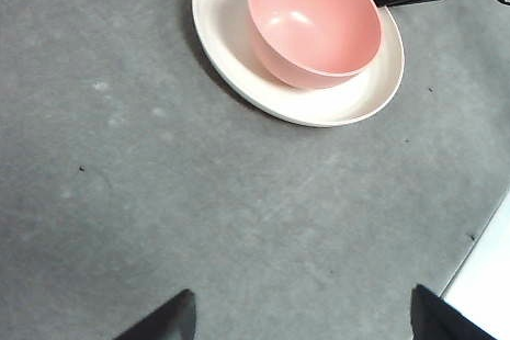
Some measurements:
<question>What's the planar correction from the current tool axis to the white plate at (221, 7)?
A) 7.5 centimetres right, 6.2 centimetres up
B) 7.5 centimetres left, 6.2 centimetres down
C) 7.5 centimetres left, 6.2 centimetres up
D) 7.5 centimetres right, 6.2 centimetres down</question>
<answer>C)</answer>
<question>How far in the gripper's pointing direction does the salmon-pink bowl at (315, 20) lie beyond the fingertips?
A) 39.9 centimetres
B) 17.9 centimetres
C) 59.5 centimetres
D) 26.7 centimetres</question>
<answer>A)</answer>
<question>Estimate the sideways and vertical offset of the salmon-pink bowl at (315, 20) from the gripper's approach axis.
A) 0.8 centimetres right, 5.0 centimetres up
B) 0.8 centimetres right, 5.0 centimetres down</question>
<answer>A)</answer>
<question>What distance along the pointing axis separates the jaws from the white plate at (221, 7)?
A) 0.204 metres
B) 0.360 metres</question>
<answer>B)</answer>
